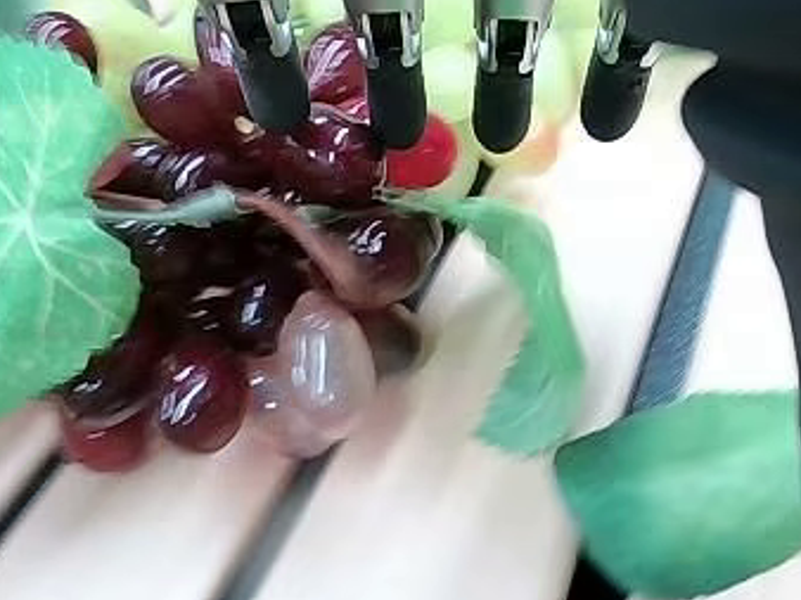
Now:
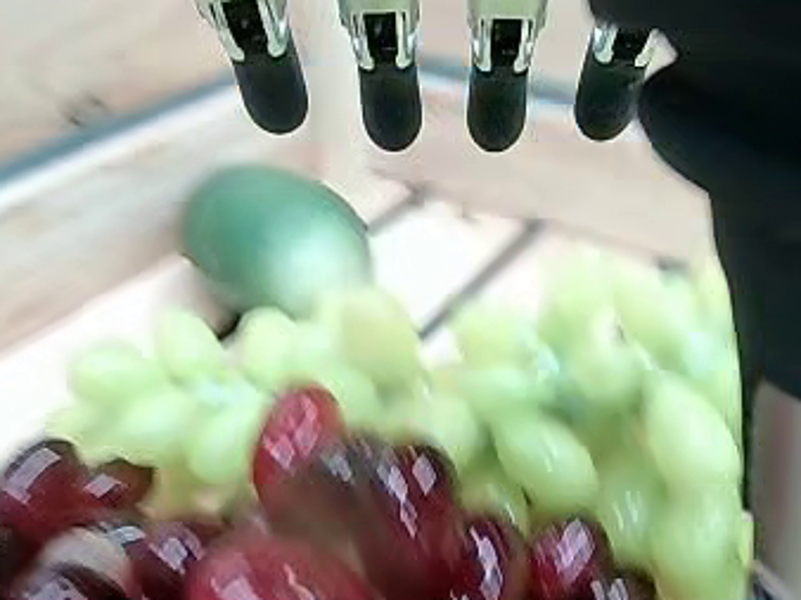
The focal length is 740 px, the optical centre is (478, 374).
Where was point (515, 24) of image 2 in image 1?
on the gripper
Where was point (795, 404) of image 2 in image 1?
on the gripper
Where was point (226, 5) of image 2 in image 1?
on the gripper
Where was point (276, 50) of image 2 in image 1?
on the gripper
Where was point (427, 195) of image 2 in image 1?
out of view
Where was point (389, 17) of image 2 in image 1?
on the gripper
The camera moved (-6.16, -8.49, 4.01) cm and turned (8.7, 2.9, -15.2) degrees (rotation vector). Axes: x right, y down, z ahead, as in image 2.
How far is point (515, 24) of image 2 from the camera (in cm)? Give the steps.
Same point in image 1: it moves with the camera, so can't triangulate
Depth by eye ≈ 15.1 cm
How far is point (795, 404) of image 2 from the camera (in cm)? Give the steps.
Same point in image 1: it moves with the camera, so can't triangulate
Depth by eye ≈ 6.9 cm
